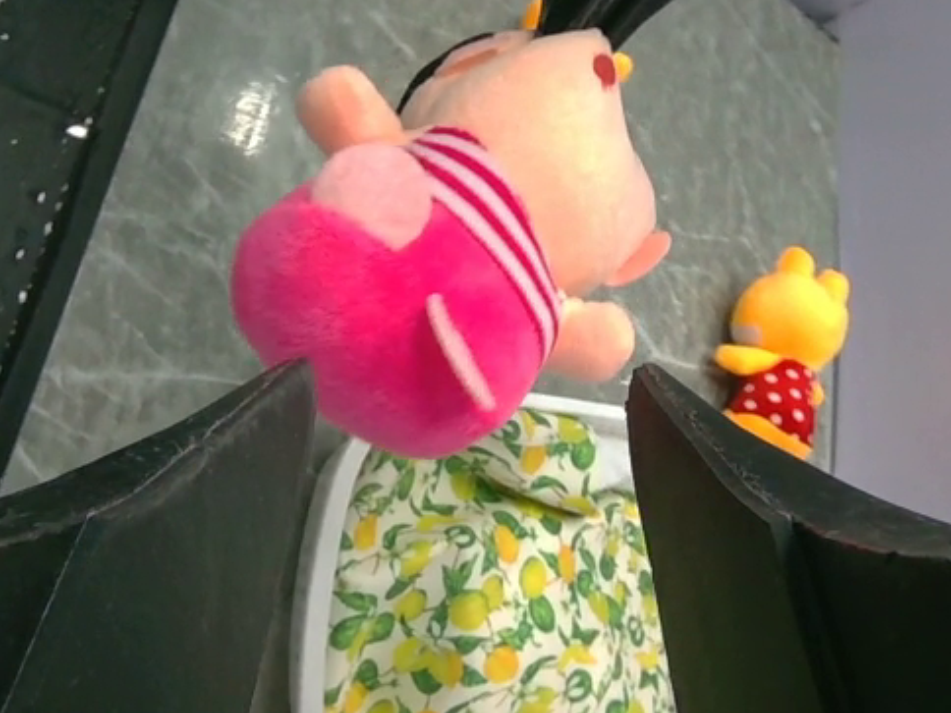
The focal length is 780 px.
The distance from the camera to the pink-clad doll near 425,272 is 190 mm.
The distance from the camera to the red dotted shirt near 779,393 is 655 mm.
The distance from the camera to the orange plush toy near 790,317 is 672 mm.
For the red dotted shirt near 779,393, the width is 59 mm.
